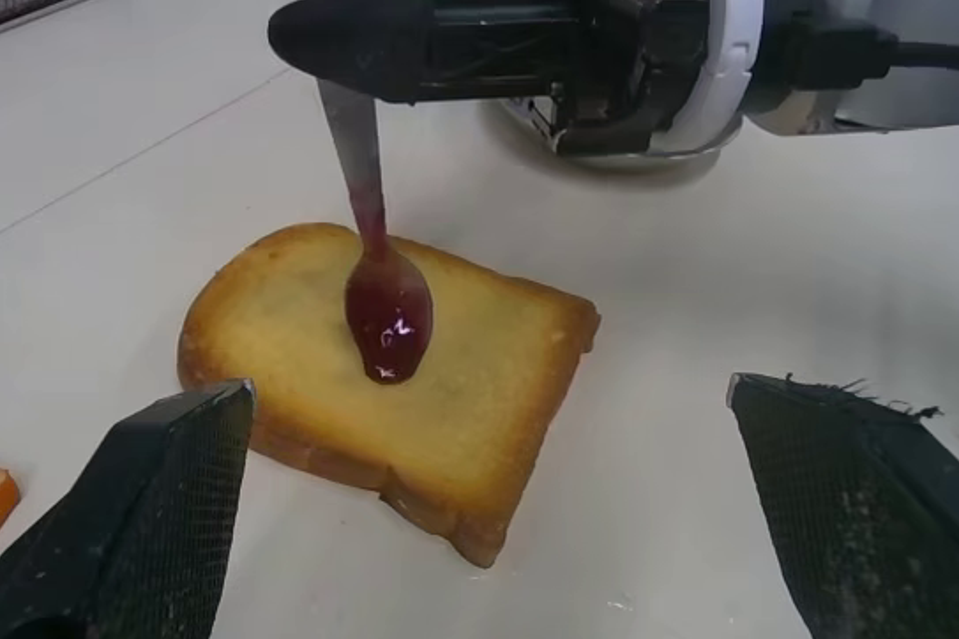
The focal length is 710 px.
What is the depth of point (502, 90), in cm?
18.8
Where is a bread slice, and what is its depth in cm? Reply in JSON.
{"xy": [444, 442], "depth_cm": 21.4}
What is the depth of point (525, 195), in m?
0.348
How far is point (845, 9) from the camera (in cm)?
17.3
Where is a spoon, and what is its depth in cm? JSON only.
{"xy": [389, 308], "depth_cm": 22.8}
